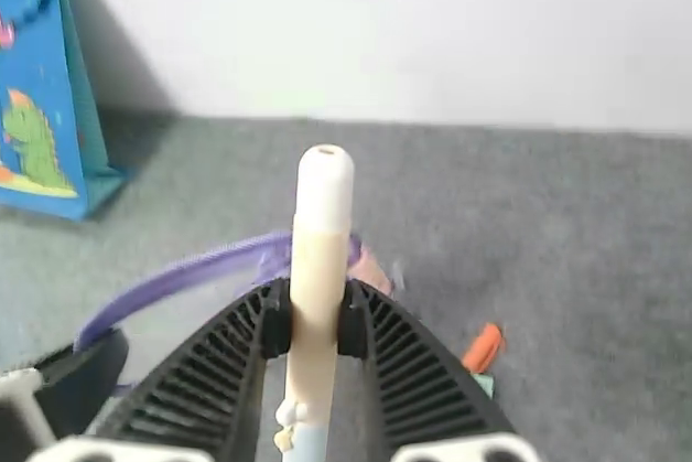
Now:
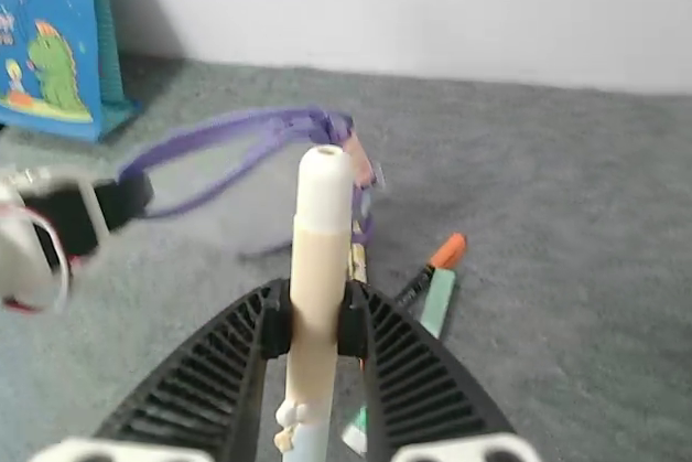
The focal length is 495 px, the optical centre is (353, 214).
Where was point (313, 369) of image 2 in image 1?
moved
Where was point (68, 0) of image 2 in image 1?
[41, 68]
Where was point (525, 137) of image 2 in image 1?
[559, 196]
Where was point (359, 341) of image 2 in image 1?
on the gripper
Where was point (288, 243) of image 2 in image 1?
hidden
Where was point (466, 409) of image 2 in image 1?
on the gripper
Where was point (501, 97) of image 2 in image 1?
[528, 148]
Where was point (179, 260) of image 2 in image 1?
hidden
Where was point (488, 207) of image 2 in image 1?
[526, 286]
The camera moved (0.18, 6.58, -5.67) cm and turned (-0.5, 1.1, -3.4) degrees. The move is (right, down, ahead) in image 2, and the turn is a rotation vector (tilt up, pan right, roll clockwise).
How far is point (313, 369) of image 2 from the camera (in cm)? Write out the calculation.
Match in image 1: it moved, so can't triangulate
Estimated depth ≈ 13.5 cm
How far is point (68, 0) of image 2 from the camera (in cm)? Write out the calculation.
Match in image 1: (41, 68)
Lens distortion: small
With the camera's turn undone = (41, 68) rotated by (0.5, -1.1, 3.4) degrees = (36, 43)
Shift in y = 43 - 0 = 43 px
Pixels from centre = 43 - 214 = -171 px
Depth = (focal length × move down - pixels from centre × move ahead) / shift = (495 × 6.58 - (-171) × (-5.67)) / 43 = (3257.1 - 969.57) / 43 = 2287.53 / 43 = 53.2 cm
